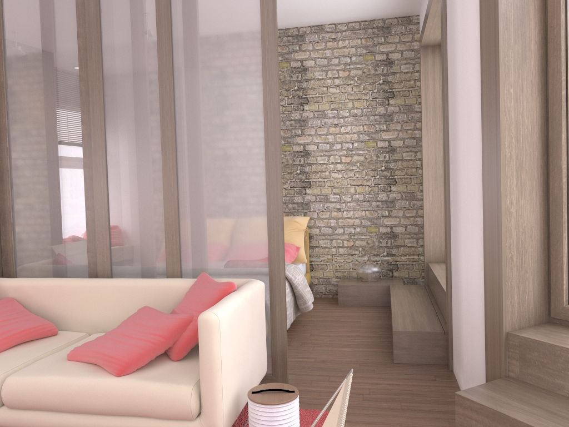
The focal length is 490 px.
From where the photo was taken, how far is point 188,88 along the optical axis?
126 inches

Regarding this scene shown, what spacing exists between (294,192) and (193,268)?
9.44 feet

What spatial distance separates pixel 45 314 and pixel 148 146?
1.28 metres

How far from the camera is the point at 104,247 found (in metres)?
3.41

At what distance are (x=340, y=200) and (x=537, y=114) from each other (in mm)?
3235

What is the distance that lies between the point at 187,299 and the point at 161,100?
4.36ft

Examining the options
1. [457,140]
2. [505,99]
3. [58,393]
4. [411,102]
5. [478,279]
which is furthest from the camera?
[411,102]

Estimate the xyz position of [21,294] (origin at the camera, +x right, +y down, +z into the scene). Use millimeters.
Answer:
(-1715, 531, 3212)

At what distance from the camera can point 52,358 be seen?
2.58 metres

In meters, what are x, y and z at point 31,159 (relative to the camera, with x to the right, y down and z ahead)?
(-1.83, -0.39, 3.56)

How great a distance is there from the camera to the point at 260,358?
282 centimetres

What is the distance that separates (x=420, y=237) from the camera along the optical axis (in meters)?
5.69

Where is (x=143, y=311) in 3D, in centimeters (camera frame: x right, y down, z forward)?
(-79, 55, 276)

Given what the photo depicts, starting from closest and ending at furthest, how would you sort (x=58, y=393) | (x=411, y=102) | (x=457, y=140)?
1. (x=58, y=393)
2. (x=457, y=140)
3. (x=411, y=102)

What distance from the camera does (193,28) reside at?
3174 millimetres

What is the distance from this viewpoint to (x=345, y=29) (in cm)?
576

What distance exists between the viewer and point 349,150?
581cm

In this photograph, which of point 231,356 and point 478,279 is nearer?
point 231,356

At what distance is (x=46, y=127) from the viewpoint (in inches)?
139

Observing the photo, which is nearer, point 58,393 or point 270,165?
point 58,393

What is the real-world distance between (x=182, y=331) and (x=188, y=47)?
1.81 metres

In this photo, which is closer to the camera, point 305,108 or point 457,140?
point 457,140

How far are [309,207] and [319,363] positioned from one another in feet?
8.49
